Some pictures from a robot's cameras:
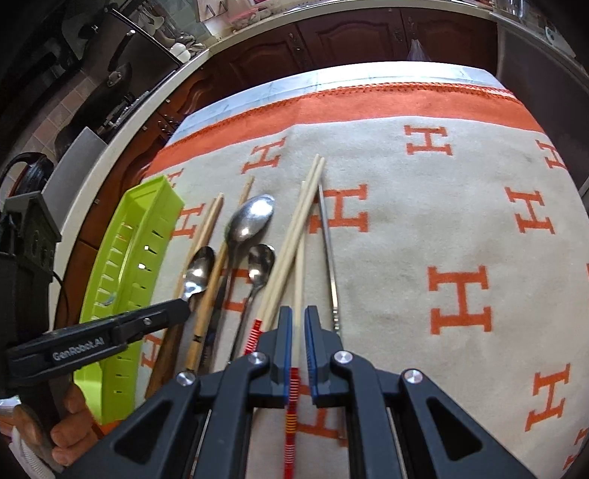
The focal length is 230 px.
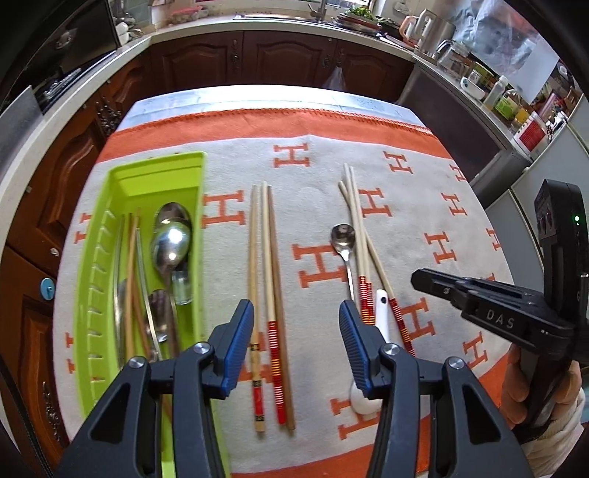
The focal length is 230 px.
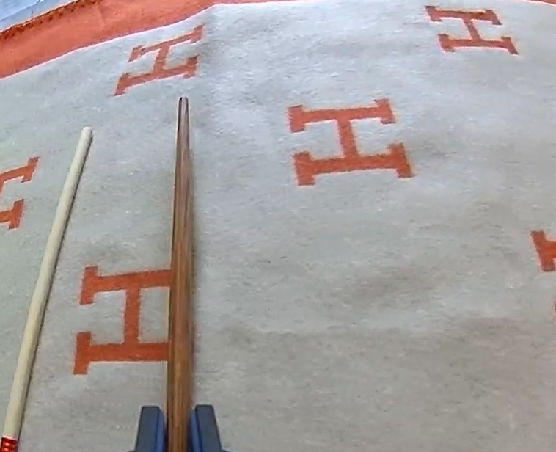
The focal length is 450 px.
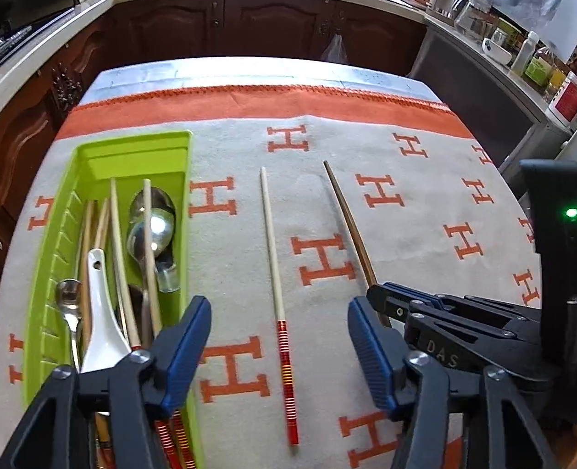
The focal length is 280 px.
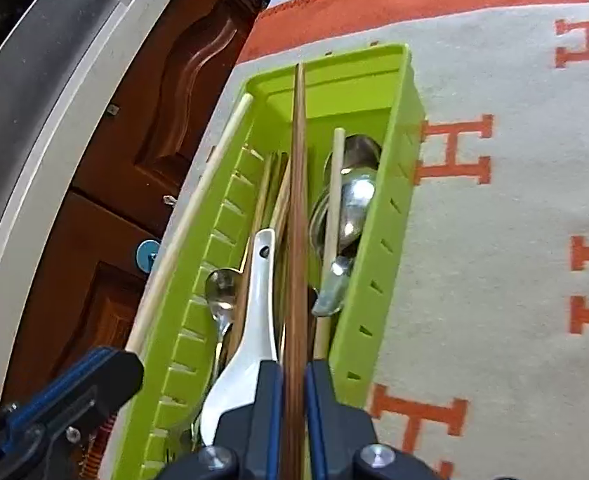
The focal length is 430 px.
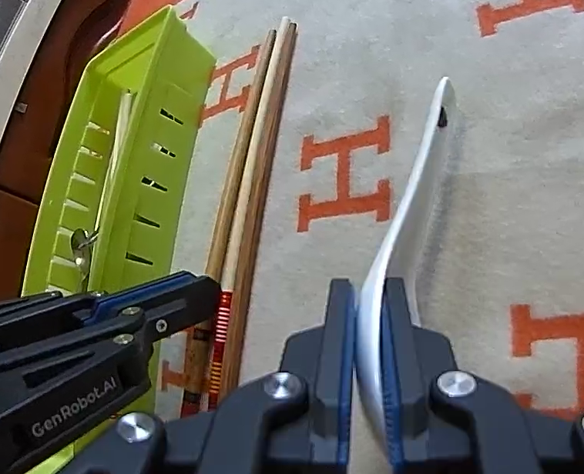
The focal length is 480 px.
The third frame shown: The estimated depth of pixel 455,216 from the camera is 16cm.
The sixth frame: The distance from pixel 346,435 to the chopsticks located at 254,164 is 16cm.
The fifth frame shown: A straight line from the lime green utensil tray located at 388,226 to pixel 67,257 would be 32cm long.
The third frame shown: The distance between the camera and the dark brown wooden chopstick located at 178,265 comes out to 15cm.
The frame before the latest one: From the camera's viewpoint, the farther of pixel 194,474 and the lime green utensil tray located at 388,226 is the lime green utensil tray located at 388,226.
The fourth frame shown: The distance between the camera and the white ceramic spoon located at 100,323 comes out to 15cm.
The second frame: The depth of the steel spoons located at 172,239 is 18cm.
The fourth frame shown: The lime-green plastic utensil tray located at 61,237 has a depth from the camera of 17cm.
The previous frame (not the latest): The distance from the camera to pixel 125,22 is 38cm.
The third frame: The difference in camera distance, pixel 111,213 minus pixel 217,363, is 4cm.
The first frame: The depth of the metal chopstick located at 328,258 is 16cm.
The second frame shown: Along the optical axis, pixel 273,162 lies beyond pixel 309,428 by 12cm.
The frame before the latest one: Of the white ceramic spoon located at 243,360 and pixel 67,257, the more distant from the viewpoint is pixel 67,257.
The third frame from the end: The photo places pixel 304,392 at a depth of 17cm.
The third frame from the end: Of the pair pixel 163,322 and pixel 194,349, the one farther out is pixel 163,322.
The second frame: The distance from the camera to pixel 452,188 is 32cm.
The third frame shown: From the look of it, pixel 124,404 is 13cm from the camera.
